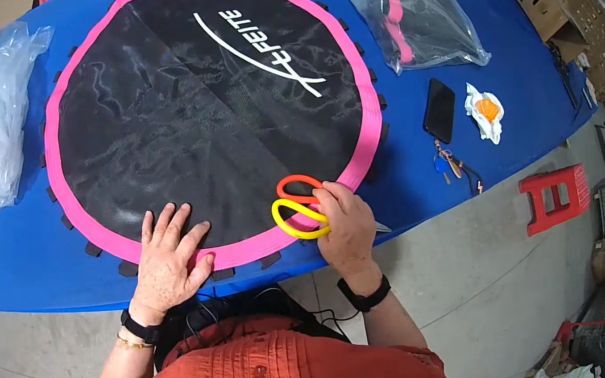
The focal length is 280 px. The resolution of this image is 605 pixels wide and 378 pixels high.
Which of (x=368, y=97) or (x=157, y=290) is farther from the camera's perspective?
(x=368, y=97)

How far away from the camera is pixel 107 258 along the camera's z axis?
37.1 cm

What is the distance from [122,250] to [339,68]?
1.793ft

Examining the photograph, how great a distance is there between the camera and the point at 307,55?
0.541 meters

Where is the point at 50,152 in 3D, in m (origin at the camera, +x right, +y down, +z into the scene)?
(-0.505, -0.070, 0.380)

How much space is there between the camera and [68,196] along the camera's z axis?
1.227 ft

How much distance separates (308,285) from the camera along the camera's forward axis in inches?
44.91

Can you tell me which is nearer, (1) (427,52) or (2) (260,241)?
(2) (260,241)

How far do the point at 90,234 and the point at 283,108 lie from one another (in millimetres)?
421

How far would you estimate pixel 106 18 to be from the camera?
0.471m

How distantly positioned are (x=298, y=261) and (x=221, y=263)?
0.428 ft

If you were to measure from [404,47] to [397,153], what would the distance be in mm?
255

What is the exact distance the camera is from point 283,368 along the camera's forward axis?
24.8 centimetres

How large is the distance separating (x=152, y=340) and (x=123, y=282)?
4.61 inches

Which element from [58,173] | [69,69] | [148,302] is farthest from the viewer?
[69,69]

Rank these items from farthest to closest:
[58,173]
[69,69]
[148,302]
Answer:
[69,69] > [58,173] > [148,302]

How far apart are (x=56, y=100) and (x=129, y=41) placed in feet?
0.722

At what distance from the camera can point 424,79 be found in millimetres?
572

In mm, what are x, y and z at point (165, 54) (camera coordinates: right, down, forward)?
(-282, -290, 483)

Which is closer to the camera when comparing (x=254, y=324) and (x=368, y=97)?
(x=254, y=324)

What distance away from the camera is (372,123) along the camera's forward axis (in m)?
0.489

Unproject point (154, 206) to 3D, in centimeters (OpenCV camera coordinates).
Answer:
(-24.7, 3.1, 41.5)

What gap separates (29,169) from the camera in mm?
364
